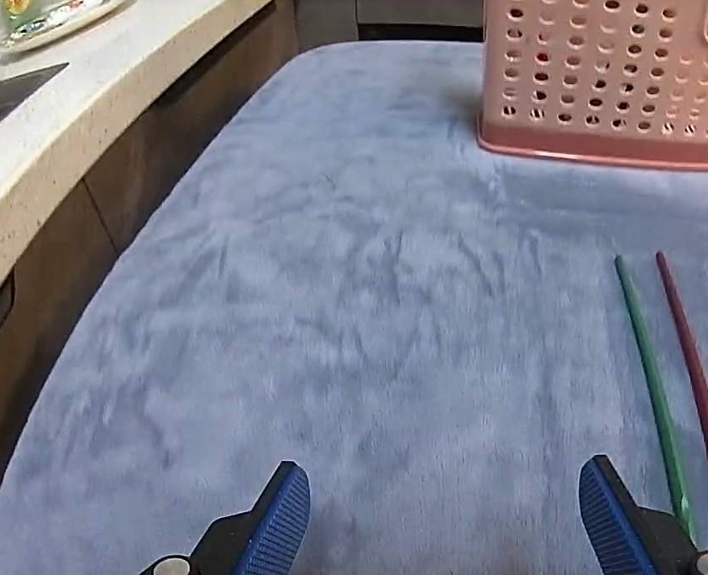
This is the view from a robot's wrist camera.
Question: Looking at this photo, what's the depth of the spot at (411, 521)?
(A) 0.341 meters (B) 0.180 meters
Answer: (B)

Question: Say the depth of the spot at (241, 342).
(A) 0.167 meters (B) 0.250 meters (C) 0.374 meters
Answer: (B)

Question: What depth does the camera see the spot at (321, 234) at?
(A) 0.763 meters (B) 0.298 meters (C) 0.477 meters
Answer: (B)

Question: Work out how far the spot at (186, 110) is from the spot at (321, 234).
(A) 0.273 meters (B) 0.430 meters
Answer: (A)

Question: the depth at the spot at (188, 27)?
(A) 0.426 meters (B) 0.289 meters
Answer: (A)

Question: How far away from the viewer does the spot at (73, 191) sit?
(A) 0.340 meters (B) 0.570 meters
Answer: (A)

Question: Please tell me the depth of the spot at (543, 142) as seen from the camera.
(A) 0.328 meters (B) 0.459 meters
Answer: (A)

